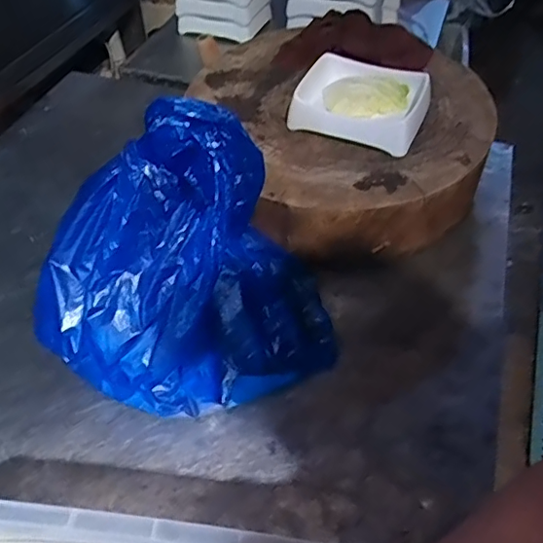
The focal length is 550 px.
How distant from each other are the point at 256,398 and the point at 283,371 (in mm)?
39

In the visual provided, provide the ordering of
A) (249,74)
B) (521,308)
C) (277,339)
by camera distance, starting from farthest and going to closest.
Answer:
(521,308)
(249,74)
(277,339)

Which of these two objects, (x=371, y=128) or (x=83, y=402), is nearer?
(x=83, y=402)

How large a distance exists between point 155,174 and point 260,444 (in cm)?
27.9

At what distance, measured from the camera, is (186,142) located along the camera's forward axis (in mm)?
445

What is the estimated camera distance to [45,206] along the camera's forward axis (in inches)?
29.95

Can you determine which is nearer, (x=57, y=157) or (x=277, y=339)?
(x=277, y=339)

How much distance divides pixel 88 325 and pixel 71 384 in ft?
0.363

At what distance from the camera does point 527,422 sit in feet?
4.166

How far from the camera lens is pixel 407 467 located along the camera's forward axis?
524 millimetres

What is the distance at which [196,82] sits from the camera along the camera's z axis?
75.6 cm

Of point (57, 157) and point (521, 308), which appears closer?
point (57, 157)

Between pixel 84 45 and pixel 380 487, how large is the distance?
1.515 metres

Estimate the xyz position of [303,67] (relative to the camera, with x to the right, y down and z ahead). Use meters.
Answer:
(0.044, -0.282, 0.759)

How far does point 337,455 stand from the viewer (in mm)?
536

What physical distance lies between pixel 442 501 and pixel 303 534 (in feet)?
0.429

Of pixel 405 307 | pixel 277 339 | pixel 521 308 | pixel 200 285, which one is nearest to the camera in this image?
pixel 200 285

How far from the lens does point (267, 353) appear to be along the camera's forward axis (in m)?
0.560

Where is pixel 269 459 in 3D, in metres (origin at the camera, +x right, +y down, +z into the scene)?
(-0.002, 0.183, 0.534)

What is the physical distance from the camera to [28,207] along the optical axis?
0.763m

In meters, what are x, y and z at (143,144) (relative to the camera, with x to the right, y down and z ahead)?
(-0.108, -0.108, 0.465)

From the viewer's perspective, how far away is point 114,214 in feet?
1.604

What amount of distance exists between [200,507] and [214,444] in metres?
0.060
